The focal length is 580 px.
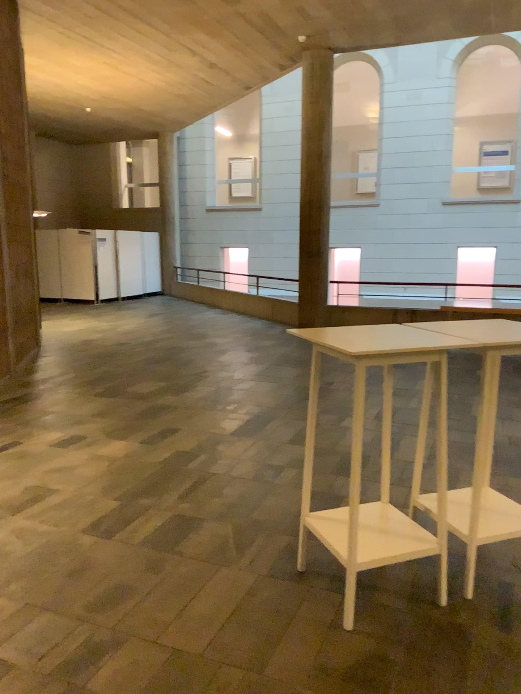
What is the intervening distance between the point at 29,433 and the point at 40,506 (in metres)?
1.32

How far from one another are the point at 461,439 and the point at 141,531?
2.48 meters

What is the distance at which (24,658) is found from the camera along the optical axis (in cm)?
219

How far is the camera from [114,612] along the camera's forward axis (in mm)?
2453

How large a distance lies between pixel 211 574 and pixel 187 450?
1.67 m

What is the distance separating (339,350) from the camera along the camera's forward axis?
2.31 m

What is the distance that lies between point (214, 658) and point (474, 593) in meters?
1.21

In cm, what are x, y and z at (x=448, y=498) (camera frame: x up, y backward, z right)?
(-71, -267, 86)

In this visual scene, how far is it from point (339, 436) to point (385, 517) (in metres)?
1.90

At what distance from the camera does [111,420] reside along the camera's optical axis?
4.97 metres

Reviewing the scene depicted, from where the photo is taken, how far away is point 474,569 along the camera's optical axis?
278cm

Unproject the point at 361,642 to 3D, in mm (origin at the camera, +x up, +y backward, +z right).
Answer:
(-1174, -2270, 391)

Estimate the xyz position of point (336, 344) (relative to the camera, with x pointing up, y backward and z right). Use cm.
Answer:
(0, -234, 30)

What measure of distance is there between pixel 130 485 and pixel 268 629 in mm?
1658

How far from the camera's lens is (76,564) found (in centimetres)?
282

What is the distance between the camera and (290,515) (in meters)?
3.37

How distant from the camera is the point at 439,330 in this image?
2432mm

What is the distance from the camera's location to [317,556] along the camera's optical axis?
2.81m
